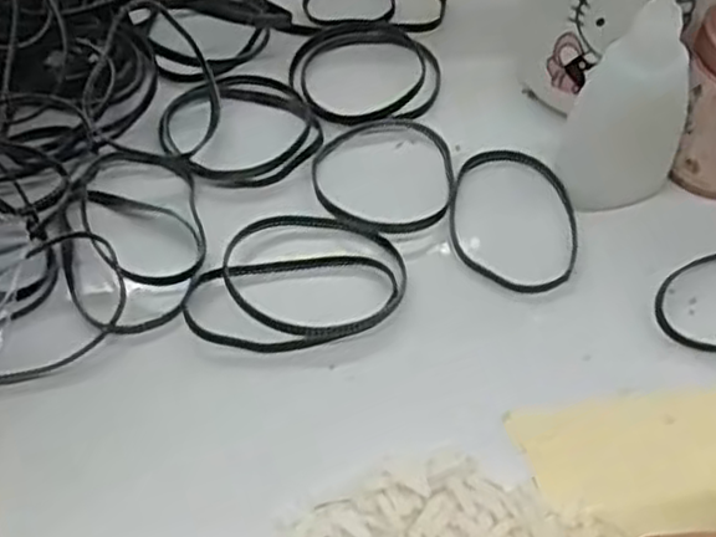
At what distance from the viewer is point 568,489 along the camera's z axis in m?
0.266

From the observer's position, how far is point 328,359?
0.295 metres

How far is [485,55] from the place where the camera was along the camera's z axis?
39.7 cm

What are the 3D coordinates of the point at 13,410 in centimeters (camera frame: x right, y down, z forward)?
(-10.9, 4.5, 28.0)

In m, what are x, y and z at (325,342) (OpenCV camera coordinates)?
(-0.011, 0.025, 0.298)

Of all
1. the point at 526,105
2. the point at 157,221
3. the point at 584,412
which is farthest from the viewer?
the point at 526,105

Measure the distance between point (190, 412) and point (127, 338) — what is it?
3.6cm

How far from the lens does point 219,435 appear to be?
27.7cm

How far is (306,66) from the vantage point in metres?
0.384

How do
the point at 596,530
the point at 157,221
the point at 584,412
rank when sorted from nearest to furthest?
the point at 596,530
the point at 584,412
the point at 157,221

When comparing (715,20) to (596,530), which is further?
(715,20)

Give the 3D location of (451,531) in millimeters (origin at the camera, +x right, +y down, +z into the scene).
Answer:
(28, 77, 257)

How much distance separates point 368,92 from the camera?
37.0 cm

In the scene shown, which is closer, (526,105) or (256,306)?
(256,306)

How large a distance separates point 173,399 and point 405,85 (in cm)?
16.8

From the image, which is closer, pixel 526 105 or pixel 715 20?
pixel 715 20

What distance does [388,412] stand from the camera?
28.2 centimetres

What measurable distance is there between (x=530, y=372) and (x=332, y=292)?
0.073 metres

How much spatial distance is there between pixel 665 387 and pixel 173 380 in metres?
0.163

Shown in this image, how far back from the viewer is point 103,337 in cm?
29.9

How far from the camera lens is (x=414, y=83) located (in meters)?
0.373

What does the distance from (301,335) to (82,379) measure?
0.072 metres
